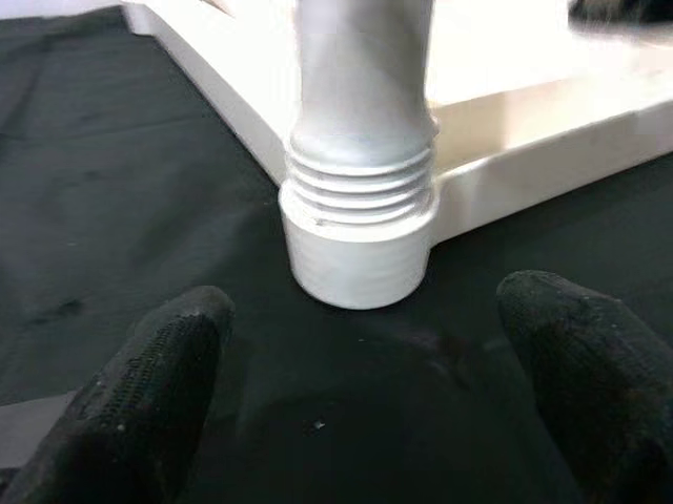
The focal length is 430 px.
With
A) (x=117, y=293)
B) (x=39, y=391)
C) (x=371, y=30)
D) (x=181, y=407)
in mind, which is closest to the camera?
(x=181, y=407)

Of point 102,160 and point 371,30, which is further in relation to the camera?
point 102,160

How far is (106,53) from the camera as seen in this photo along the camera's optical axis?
42.2 centimetres

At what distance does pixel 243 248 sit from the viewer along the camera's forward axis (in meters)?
0.190

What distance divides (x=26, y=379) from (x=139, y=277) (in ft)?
0.171

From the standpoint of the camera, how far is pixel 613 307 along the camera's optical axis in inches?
2.89

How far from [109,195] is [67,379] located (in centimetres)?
11.6

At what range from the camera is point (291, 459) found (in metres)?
0.118

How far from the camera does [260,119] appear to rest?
0.678 feet

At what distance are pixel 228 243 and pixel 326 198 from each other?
84 millimetres

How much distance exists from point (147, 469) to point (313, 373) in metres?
0.081

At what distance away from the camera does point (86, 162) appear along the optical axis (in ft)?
0.832

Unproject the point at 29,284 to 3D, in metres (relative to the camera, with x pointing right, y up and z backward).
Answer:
(-0.127, -0.014, -0.174)

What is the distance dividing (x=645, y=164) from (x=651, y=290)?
4.04 inches

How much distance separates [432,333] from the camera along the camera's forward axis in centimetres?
15.3

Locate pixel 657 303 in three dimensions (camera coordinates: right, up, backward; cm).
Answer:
(12.3, -2.1, -16.5)

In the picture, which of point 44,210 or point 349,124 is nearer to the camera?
point 349,124

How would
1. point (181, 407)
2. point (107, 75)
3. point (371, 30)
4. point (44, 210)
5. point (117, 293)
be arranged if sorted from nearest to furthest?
1. point (181, 407)
2. point (371, 30)
3. point (117, 293)
4. point (44, 210)
5. point (107, 75)

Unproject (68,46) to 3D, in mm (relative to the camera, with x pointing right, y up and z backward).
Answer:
(-279, 210, -437)

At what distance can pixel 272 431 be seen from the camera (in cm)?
12.5

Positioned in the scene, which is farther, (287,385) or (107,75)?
(107,75)

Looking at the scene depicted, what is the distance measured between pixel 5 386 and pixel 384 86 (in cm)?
14.9

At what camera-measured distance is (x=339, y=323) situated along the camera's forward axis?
0.511 feet
